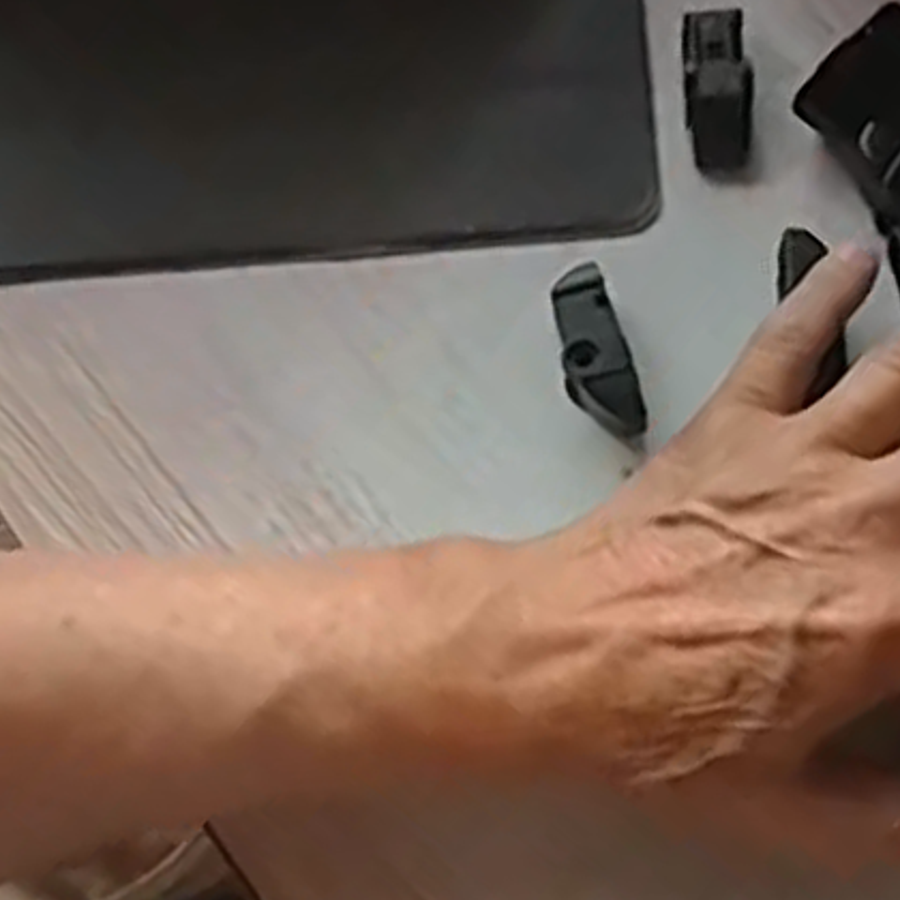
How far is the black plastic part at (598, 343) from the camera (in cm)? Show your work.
Opposite edges: (580, 264), (632, 447)
Actual span: about 5.2 cm
Span in pixels = sqrt((632 - 580)^2 + (447 - 264)^2) = 190 px
Focal length: about 1430 px
Depth = focal length * actual span / span in pixels = 1430 * 5.2 / 190 = 39.1 cm
